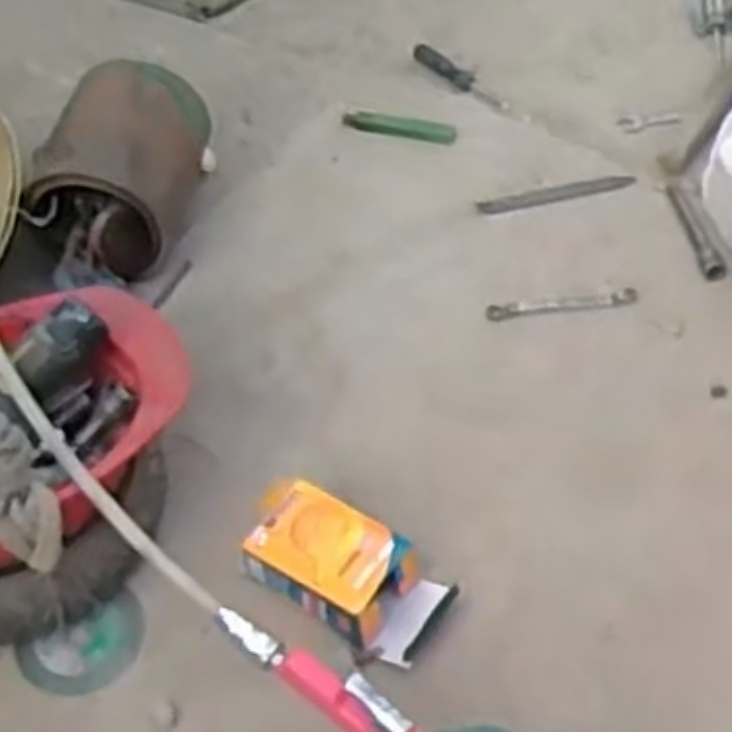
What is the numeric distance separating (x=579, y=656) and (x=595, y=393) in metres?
0.246

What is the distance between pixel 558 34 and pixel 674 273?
0.407m

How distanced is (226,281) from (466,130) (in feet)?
1.090

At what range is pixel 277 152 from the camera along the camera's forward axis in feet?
4.470

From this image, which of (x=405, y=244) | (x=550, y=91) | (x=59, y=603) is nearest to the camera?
(x=59, y=603)

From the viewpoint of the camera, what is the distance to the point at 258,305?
1.170m

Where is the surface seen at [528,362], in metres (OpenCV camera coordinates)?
(0.147, -0.004, 1.168)

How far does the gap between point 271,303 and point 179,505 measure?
0.204 meters

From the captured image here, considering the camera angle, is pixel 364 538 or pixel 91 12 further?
pixel 91 12

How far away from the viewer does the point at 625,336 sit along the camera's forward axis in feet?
3.856

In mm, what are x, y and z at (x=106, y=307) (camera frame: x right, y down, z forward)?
(-207, -48, 1050)

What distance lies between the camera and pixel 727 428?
111.2 centimetres

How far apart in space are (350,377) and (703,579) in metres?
0.342

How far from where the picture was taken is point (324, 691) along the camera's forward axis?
2.788 ft

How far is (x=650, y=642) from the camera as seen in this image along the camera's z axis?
1.015 meters

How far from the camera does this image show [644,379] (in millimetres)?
1149

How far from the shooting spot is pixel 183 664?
3.282 feet

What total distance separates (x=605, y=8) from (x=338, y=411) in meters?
0.677

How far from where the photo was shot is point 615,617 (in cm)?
103.1

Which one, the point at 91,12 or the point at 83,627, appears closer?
the point at 83,627

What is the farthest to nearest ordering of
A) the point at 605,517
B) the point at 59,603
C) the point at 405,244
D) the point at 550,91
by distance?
the point at 550,91
the point at 405,244
the point at 605,517
the point at 59,603

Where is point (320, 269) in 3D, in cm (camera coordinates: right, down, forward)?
(-4.1, -8.9, 119.5)

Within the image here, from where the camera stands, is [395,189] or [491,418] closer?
[491,418]
